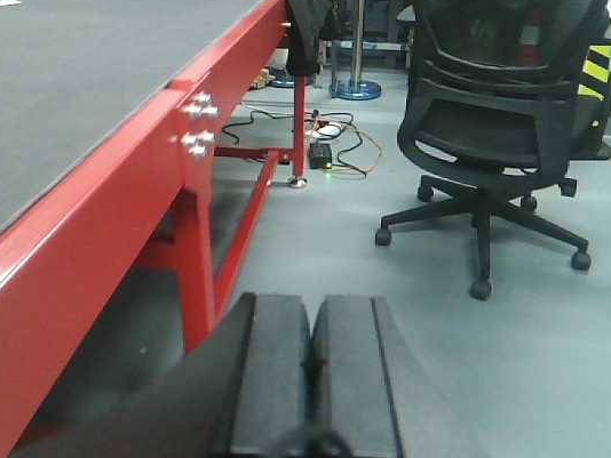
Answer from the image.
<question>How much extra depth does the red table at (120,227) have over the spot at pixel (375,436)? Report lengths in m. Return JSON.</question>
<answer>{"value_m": 0.407}</answer>
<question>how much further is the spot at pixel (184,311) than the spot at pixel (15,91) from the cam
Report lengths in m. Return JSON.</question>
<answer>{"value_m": 0.187}</answer>
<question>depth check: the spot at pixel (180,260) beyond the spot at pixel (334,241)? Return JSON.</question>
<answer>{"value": false}</answer>
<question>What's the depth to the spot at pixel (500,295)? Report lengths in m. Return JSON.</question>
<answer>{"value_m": 1.660}</answer>
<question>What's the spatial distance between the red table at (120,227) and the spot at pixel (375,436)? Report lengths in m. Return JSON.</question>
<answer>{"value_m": 0.441}</answer>
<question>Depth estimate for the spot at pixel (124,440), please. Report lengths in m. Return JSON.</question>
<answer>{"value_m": 0.067}</answer>
